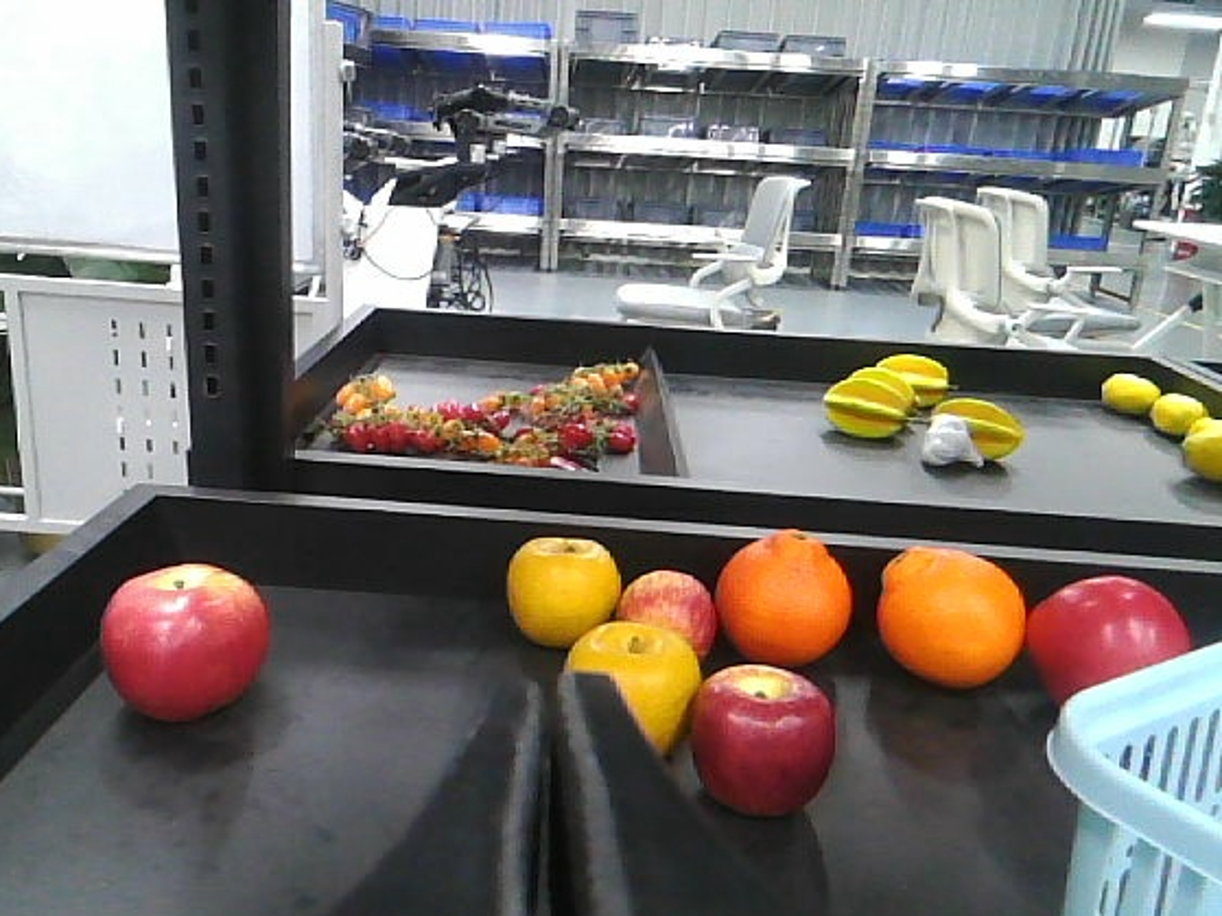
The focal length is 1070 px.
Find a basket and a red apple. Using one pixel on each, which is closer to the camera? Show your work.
Basket: pixel (1168, 875), depth: about 38.5 cm
Red apple: pixel (759, 737), depth: about 57.2 cm
Comparison: 38.5 < 57.2
Answer: basket
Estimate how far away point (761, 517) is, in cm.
91.2
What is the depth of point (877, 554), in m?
0.807
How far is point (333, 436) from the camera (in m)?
1.180
